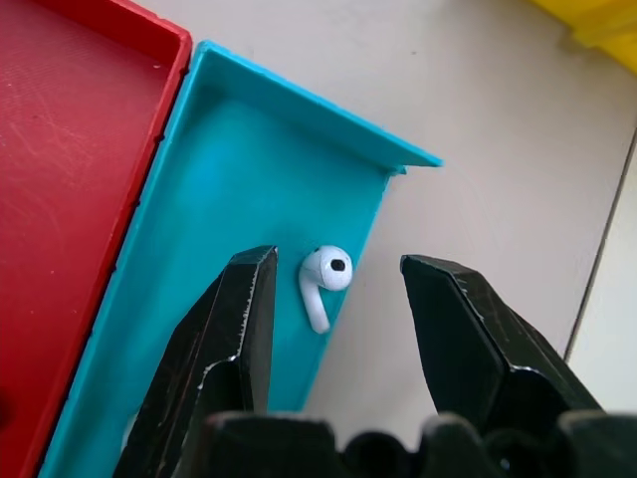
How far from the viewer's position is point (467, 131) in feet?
0.503

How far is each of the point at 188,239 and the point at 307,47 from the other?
2.97 inches

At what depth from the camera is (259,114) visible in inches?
4.86

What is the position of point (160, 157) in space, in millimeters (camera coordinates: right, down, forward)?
(-36, -19, 93)

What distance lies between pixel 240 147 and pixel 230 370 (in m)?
0.081

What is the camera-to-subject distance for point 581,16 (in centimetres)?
14.3

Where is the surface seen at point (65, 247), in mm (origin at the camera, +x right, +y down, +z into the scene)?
(-73, 3, 114)

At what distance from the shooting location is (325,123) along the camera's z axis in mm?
115

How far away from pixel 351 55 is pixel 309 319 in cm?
9.4

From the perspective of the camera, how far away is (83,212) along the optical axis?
11.5cm

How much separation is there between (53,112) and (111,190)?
2.6cm

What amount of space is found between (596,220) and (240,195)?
167 millimetres

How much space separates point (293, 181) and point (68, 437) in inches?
4.06

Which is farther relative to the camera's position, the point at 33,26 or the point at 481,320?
the point at 33,26

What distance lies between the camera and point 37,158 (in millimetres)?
110

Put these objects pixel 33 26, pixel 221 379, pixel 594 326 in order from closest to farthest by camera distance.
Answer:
pixel 221 379 → pixel 33 26 → pixel 594 326

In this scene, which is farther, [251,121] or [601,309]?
[601,309]

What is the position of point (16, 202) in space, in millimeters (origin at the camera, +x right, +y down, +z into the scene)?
(-84, -10, 109)

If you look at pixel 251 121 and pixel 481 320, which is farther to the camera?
pixel 251 121

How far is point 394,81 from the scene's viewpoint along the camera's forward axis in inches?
5.65

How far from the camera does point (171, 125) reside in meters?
0.092

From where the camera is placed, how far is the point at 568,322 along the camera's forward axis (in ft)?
0.606

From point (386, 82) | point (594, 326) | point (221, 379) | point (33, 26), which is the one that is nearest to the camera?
point (221, 379)
